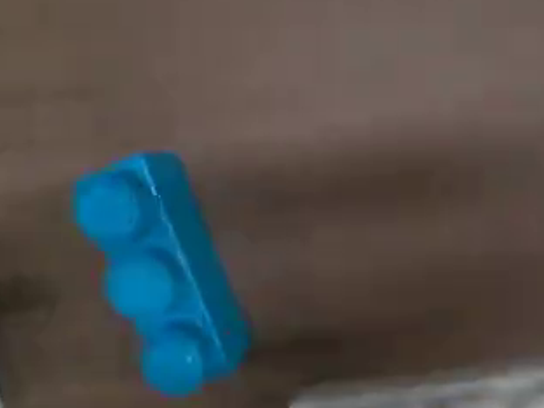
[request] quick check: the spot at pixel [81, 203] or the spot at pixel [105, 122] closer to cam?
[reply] The spot at pixel [81, 203].
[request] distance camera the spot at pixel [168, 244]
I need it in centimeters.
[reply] 27.0 centimetres.
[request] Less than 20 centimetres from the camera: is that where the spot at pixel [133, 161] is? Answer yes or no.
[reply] No.
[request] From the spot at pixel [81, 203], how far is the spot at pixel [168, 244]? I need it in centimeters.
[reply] 3.6 centimetres.
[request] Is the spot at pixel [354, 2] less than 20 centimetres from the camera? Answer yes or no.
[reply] No.
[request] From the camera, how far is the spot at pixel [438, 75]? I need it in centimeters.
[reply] 28.2 centimetres.
